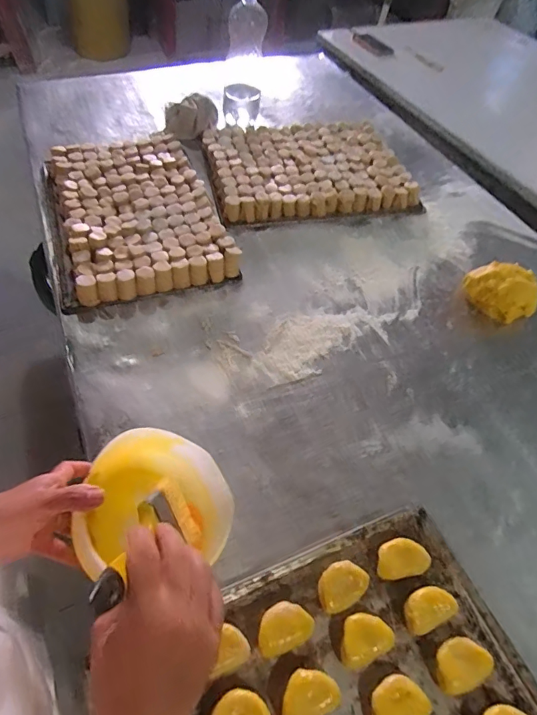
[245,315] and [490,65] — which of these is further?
[490,65]

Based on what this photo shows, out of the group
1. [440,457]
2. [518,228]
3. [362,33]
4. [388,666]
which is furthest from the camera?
[362,33]

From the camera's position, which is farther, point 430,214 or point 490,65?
point 490,65

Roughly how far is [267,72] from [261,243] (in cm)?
62.2

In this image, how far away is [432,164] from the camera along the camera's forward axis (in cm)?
112.4

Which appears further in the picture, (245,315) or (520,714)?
(245,315)

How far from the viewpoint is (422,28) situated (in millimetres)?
1519

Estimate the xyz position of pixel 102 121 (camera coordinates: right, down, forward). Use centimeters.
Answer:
(-42.5, -60.4, 106.2)

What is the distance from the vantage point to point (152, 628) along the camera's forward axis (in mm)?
331

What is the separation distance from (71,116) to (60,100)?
0.290 feet

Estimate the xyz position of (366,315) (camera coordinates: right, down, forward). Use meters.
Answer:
(0.168, -0.081, 0.842)

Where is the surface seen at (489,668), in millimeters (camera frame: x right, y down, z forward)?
(231, 331, 563)

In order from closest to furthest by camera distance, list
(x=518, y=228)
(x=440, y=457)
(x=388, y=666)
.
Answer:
(x=388, y=666), (x=440, y=457), (x=518, y=228)

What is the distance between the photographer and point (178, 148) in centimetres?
99.6

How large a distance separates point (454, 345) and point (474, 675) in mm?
466

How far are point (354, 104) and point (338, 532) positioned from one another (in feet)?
3.764

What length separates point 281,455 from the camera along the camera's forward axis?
67.5 cm

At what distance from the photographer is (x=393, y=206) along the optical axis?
3.299ft

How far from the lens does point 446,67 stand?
1445 millimetres

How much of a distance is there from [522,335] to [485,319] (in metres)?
0.060

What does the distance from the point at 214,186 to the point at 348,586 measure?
2.565ft

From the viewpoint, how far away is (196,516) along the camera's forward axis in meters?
0.497

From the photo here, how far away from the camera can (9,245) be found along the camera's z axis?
5.911ft
